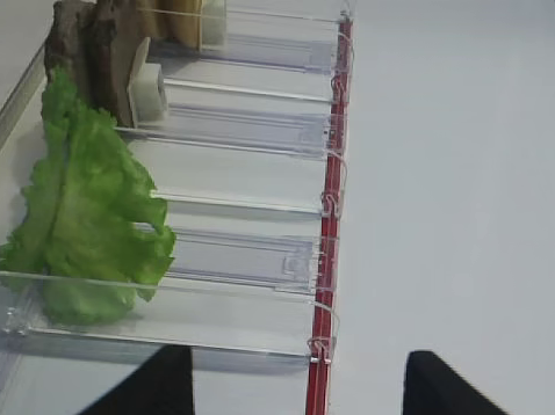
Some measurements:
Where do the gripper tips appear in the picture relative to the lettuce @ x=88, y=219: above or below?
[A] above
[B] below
B
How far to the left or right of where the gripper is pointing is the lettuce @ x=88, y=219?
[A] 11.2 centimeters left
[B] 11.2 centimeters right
A
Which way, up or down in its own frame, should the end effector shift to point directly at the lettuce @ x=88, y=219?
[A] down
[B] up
A
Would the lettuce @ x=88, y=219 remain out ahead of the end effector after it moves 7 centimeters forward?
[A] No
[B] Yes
B
